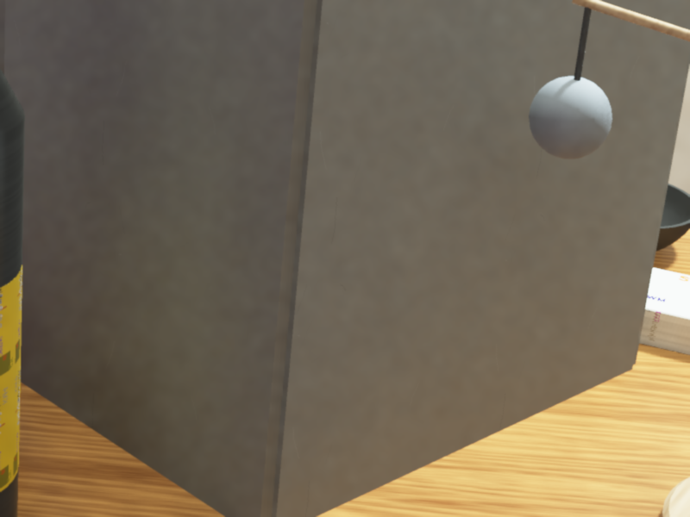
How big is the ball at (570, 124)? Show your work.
Actual size ≈ 4.2 cm
Endpoints: (565, 76), (575, 158)
Size in pixels = √((575 - 565)² + (158 - 76)²) = 83 px
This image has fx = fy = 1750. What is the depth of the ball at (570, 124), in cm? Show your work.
Distance from the camera = focal length · actual size / size in pixels = 1750 · 4.2 / 83 = 88.6 cm
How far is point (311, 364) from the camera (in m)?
0.911
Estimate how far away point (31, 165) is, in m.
1.006
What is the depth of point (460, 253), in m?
0.972
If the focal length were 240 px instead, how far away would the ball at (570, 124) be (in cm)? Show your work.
Distance from the camera = focal length · actual size / size in pixels = 240 · 4.2 / 83 = 12.1 cm
